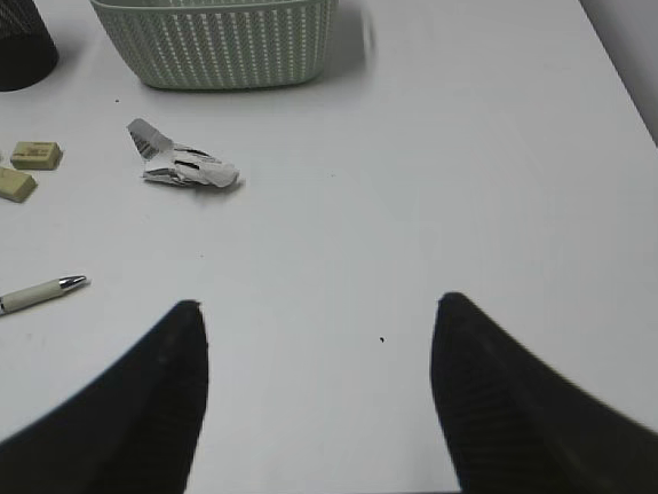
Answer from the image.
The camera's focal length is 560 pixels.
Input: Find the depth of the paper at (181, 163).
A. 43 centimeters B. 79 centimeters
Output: A
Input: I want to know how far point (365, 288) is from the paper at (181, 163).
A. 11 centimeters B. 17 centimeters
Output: B
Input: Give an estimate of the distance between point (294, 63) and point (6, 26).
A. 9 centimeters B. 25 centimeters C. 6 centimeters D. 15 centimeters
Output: B
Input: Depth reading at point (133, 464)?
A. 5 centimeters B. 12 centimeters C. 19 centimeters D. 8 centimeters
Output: D
